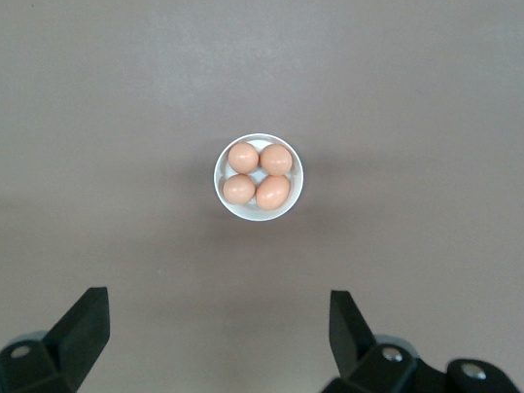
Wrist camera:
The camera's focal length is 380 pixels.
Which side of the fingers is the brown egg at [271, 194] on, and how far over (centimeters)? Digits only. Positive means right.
4.6

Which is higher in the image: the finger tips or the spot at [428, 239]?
the spot at [428, 239]

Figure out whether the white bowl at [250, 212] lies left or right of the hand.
right

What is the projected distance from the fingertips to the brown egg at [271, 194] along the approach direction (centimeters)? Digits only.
33.1

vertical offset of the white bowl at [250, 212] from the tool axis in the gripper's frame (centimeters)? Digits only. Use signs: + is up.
-5.1

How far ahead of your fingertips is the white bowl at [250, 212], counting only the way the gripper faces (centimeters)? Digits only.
34.6

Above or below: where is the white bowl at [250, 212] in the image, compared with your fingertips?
above

